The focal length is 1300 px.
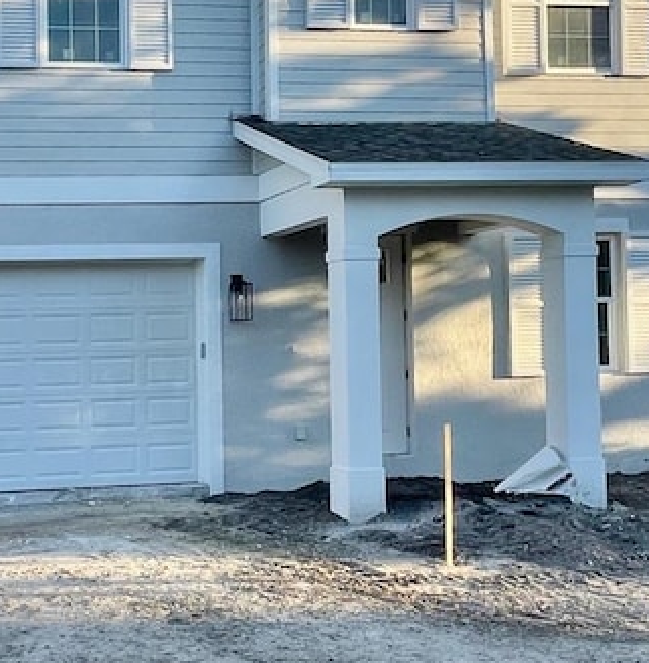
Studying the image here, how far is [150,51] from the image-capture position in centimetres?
1159

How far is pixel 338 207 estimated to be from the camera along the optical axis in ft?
33.2

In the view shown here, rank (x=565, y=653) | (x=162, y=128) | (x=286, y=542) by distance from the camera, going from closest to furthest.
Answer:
(x=565, y=653) < (x=286, y=542) < (x=162, y=128)

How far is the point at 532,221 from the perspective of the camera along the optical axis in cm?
1059

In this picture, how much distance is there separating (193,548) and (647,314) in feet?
18.2

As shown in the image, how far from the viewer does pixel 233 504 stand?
1130 centimetres

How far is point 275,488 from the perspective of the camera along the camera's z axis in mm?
11959

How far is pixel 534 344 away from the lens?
1246cm

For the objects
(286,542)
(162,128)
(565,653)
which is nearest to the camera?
(565,653)

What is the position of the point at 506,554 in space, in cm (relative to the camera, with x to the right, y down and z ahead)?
(124, 152, 911)

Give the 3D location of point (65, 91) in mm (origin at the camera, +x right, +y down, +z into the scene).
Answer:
(-2314, -2139, 11459)

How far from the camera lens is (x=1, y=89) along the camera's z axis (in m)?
11.3

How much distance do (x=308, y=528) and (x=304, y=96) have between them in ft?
12.8

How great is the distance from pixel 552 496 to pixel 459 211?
237cm

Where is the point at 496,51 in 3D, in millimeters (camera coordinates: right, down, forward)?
(1656, -2694, 12419)

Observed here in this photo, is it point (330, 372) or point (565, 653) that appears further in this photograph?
point (330, 372)

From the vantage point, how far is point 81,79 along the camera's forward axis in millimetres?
11493

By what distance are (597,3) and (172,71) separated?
169 inches

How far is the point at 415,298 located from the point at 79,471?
3447 mm

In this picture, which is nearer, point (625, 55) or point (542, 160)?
point (542, 160)

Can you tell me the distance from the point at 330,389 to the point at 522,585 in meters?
2.93

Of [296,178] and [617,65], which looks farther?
[617,65]

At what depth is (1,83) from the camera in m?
11.3
